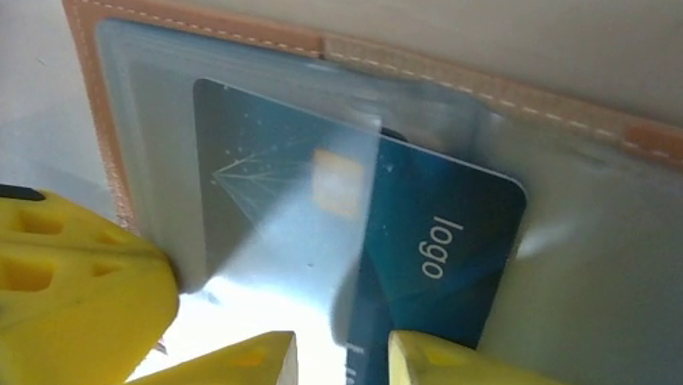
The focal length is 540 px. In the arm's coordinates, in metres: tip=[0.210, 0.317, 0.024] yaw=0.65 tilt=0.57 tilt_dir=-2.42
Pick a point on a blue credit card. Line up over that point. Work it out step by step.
Blue credit card: at (437, 234)
Where the gripper would land: (358, 343)
Error right in the picture: about 0.013 m
Error up in the picture: about 0.028 m
Picture right, in the arm's axes = (cos(yaw), sin(yaw)) = (cos(0.65), sin(0.65)) = (0.796, 0.605)
Picture up, in the arm's axes = (-sin(yaw), cos(yaw)) = (-0.605, 0.796)
Move = error right * picture right + error up * picture up = 0.013 * (0.796, 0.605) + 0.028 * (-0.605, 0.796) = (-0.007, 0.030) m
Target = tip + move = (0.210, 0.317) + (-0.007, 0.030) = (0.203, 0.347) m
Length of the move = sqrt((-0.007)^2 + 0.030^2) = 0.031 m
Lined up to begin with (within 0.02 m)? 0.031 >= 0.02, so no
